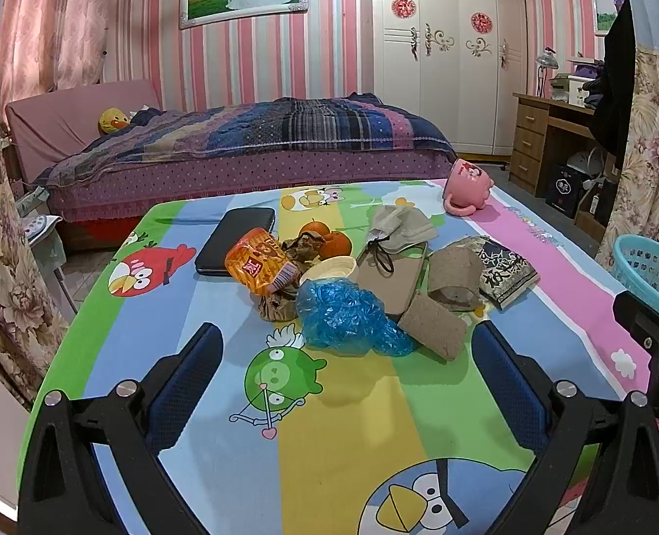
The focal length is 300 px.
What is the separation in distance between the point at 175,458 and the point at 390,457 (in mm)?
150

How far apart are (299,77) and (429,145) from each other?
2.136 metres

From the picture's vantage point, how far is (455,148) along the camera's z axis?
2469 mm

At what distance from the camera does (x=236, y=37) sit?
2.267m

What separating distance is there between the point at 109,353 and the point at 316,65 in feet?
10.081

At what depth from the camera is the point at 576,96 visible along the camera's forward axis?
1365 mm

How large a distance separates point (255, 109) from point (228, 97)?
42.64 inches

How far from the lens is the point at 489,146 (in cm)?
245.4

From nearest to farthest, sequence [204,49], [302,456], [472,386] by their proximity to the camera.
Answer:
[302,456] → [472,386] → [204,49]

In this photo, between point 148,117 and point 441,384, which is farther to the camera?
point 148,117

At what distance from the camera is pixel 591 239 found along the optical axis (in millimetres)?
1281

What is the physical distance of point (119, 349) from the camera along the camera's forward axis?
24.5 cm

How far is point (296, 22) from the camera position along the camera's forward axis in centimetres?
223.9

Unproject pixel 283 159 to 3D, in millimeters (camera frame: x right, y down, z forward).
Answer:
(-183, -417, 1127)

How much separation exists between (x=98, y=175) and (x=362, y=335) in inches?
57.48

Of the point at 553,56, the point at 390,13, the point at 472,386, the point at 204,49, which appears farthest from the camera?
the point at 204,49

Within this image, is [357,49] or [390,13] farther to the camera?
[357,49]

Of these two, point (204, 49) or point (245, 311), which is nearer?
point (245, 311)

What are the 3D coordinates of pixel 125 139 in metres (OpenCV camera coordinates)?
(-1.237, -0.730, 1.402)

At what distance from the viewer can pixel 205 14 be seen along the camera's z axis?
2.048m

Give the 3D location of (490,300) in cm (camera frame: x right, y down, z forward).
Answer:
(16.8, 3.8, 28.8)

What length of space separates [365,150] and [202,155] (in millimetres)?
659

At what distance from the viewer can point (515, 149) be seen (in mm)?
1948
